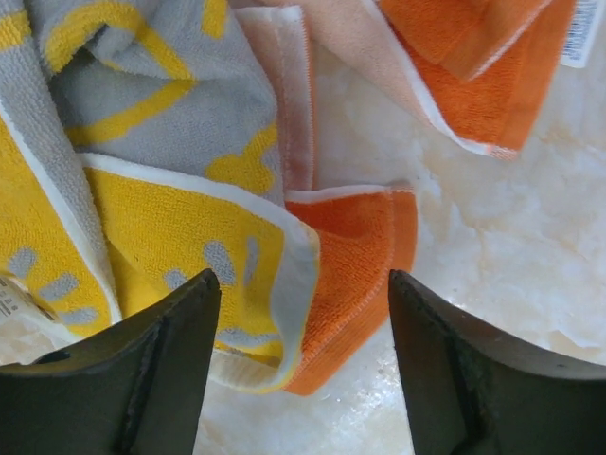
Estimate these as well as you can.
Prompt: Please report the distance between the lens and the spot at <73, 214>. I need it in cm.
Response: 15.8

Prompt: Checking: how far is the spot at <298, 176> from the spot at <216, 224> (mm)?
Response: 61

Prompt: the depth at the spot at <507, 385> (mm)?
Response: 63

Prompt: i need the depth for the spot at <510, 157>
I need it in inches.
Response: 8.3

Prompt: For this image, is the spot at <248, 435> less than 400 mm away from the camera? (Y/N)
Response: Y

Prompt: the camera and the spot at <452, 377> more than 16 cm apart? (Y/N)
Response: N

